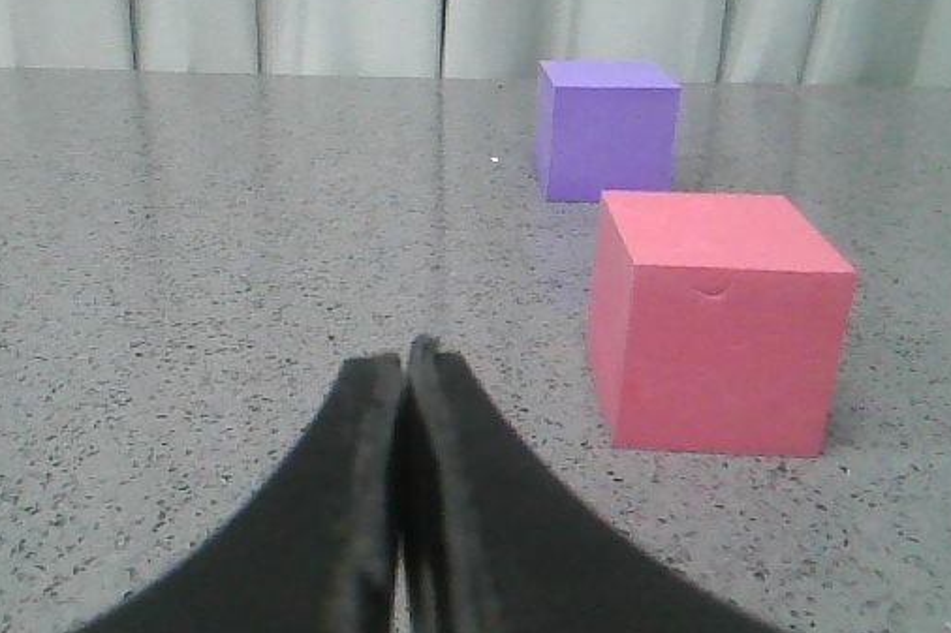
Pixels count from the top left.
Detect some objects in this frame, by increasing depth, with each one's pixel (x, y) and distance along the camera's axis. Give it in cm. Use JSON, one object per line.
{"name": "red block", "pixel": [717, 322], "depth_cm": 25.6}
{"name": "purple block", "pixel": [602, 126], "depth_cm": 45.1}

